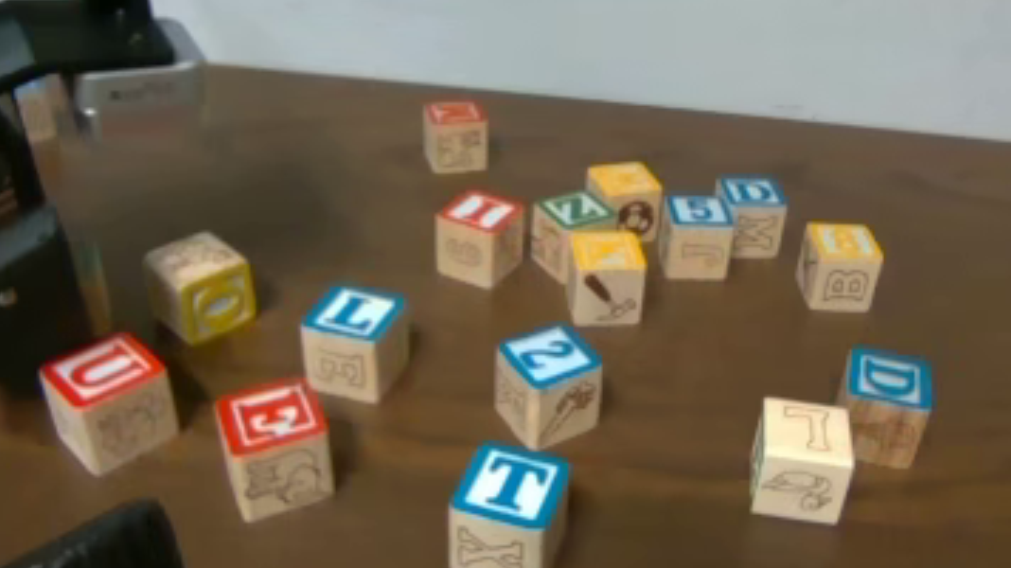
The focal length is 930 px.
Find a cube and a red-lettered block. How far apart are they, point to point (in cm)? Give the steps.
Cube: at (506, 518), depth ≈ 27.2 cm
Red-lettered block: at (109, 393), depth ≈ 29.8 cm
Gap across the image ≈ 13.7 cm
Depth gap = 29.8 − 27.2 = 2.6 cm
Straight-line distance = √(gap across the image² + depth gap²) = √(13.7² + 2.6²) = 13.9 cm
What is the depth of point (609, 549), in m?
0.305
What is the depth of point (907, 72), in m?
0.615
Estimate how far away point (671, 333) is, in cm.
41.0
